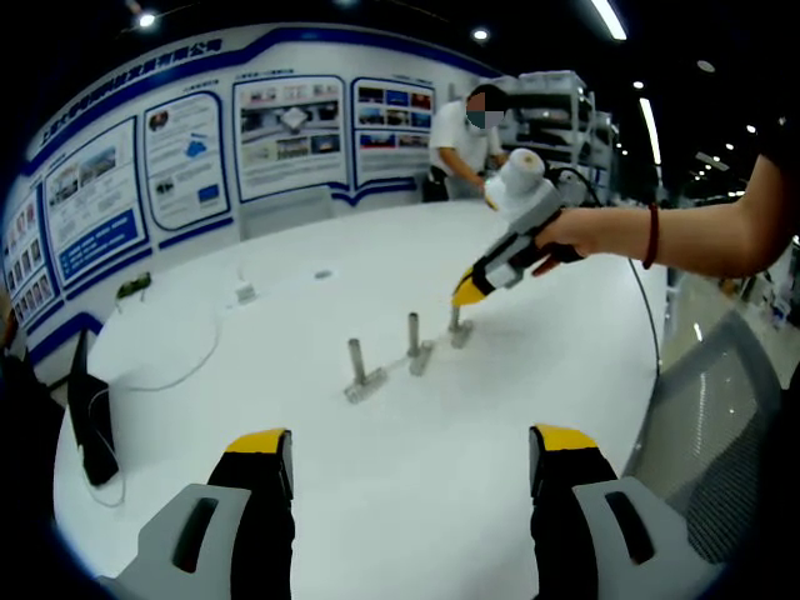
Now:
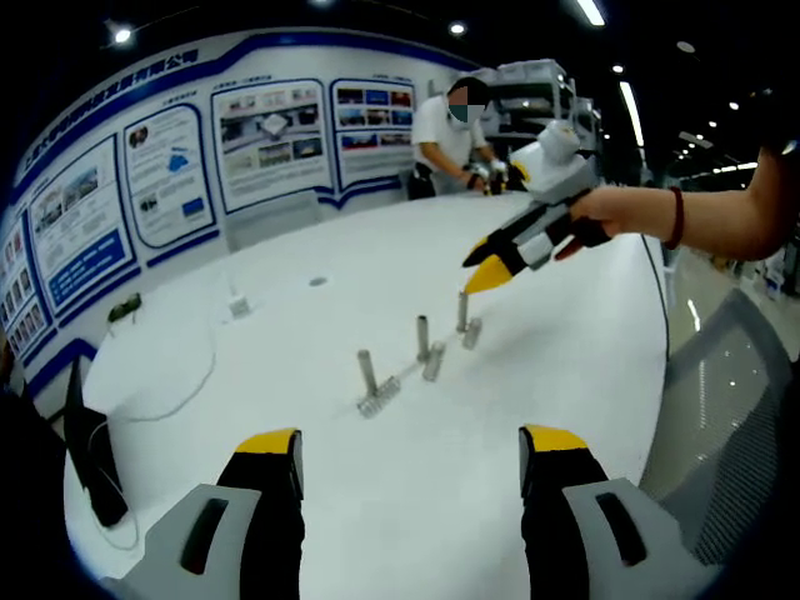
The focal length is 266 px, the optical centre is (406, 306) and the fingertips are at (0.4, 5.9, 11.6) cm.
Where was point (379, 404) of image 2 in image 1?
[366, 392]
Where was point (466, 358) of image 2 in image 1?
[455, 356]
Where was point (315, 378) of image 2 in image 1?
[309, 365]
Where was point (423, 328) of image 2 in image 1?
[414, 325]
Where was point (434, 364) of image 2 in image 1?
[422, 360]
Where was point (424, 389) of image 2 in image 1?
[411, 382]
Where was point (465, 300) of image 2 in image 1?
[457, 303]
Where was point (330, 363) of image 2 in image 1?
[325, 353]
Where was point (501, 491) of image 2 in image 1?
[495, 489]
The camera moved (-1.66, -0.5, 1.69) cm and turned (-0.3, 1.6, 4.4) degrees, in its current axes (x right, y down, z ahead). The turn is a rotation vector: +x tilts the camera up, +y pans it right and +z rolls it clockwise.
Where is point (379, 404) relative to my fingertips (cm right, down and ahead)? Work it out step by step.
In image 1: (366, 392)
Lens distortion: small
With the camera's turn undone = (366, 392) rotated by (0.3, -1.6, -4.4) degrees = (365, 394)
Shift in x = 365 - 379 = -14 px
Pixels from centre = 365 - 406 = -41 px
Depth = (focal length × move right - pixels from centre × move ahead) / shift = (266 × (-1.66) - (-41) × 1.69) / (-14) = (-441.56 - (-69.29)) / (-14) = -372.27 / (-14) = 26.6 cm
Right of the camera ≈ -2.8 cm
Down from the camera ≈ 10.3 cm
Offset = (right, down, depth) - fingertips = (-2.8, 10.3, 26.6) - (0.4, 5.9, 11.6) = (-3.2, 4.4, 15.0) cm
Would closing now pinch that exact spot? no
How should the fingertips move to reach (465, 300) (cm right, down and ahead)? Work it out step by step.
In image 1: (457, 303)
Lens distortion: small
With the camera's turn undone = (457, 303) rotated by (0.3, -1.6, -4.4) degrees = (449, 298)
Shift in x = 449 - 465 = -16 px
Pixels from centre = 449 - 406 = 43 px
Depth = (focal length × move right - pixels from centre × move ahead) / shift = (266 × (-1.66) - 43 × 1.69) / (-16) = (-441.56 - 72.67) / (-16) = -514.23 / (-16) = 32.1 cm
Right of the camera ≈ 7.3 cm
Down from the camera ≈ -0.8 cm
Offset = (right, down, depth) - fingertips = (7.3, -0.8, 32.1) - (0.4, 5.9, 11.6) = (6.9, -6.7, 20.5) cm
Would closing now pinch that exact spot? no
